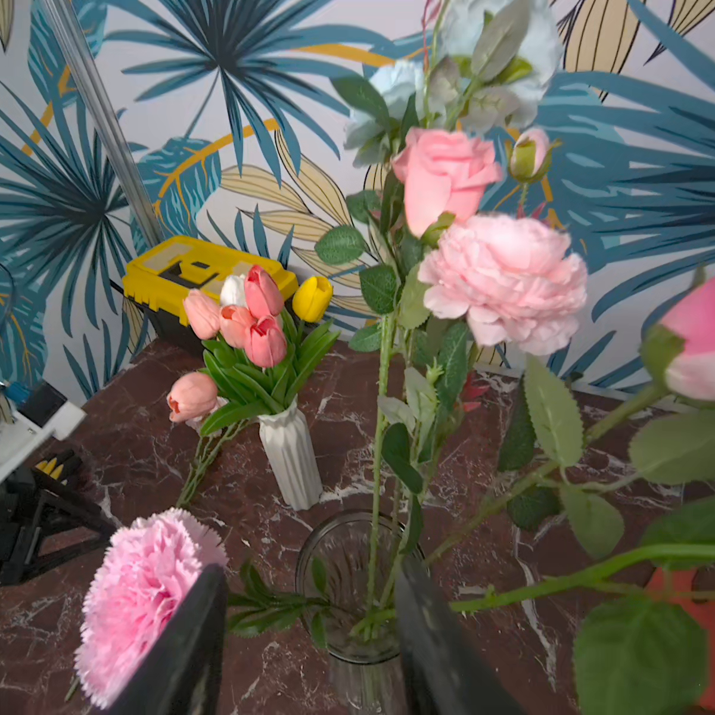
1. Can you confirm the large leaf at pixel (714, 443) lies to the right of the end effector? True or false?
true
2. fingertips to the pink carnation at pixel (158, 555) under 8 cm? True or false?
false
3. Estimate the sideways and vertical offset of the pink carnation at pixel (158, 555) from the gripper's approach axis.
left by 0.07 m, down by 0.07 m
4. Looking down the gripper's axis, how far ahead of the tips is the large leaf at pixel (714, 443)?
approx. 0.05 m
